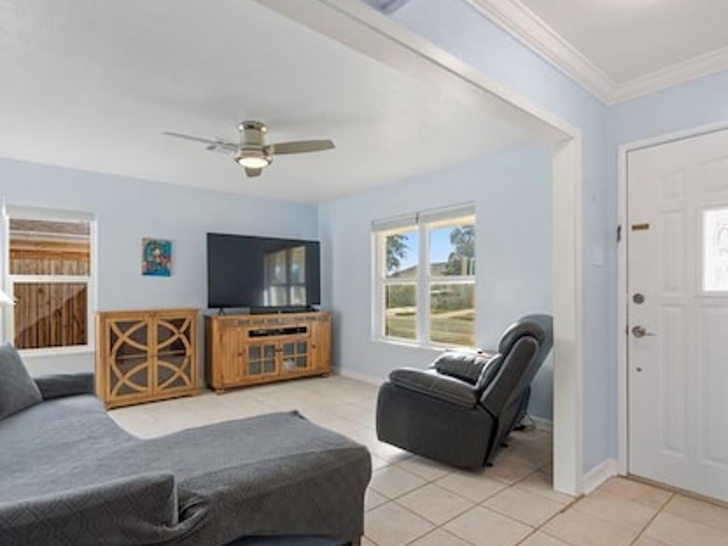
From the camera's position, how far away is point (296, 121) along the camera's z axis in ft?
9.97

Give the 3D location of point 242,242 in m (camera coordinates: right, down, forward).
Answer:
(-1.44, -0.34, 5.05)

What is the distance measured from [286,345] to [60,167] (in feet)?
9.48

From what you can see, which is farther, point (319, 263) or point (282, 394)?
point (319, 263)

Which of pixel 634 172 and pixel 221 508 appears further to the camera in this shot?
pixel 634 172

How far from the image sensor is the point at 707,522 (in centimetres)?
200

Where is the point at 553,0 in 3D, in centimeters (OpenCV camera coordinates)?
(79, -113, 185)

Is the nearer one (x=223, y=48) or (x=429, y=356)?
(x=223, y=48)

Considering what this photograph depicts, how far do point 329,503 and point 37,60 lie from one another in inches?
101

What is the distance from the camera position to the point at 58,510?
98 cm

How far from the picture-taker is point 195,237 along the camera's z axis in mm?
4954

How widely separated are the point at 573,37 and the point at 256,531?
8.19 ft

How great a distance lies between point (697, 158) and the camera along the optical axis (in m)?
2.30

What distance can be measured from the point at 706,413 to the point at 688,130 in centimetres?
152

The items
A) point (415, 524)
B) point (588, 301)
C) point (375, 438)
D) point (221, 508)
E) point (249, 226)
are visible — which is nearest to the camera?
point (221, 508)

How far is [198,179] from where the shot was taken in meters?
4.59

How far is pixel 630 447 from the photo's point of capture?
2471 millimetres

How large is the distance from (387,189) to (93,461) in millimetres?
4069

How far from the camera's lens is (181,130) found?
3.19 m

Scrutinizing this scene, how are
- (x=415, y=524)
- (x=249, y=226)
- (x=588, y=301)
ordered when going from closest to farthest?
(x=415, y=524) → (x=588, y=301) → (x=249, y=226)

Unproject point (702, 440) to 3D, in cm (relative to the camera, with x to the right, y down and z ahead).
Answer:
(181, 90, 221)

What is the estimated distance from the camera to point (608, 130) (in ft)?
8.68

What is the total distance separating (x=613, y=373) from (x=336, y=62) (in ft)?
7.82
